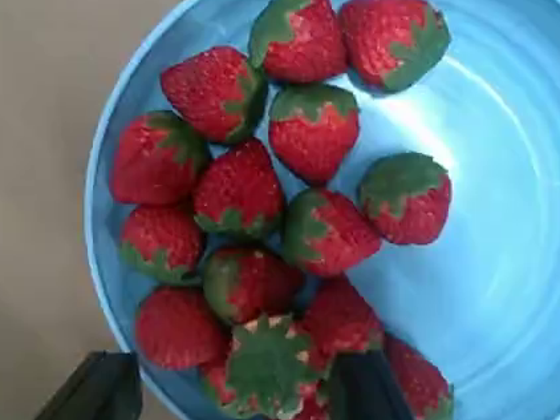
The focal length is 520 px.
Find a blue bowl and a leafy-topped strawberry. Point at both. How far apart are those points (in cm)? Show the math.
Blue bowl: at (528, 299), depth ≈ 19.5 cm
Leafy-topped strawberry: at (296, 44), depth ≈ 15.8 cm
Offset in the image plane ≈ 12.5 cm
Depth offset = 19.5 - 15.8 = 3.7 cm
Distance = √(offset in the image plane² + depth offset²) = √(12.5² + 3.7²) = 13.0 cm
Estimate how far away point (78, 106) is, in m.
0.20
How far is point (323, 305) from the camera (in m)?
0.19
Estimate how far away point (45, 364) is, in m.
0.23
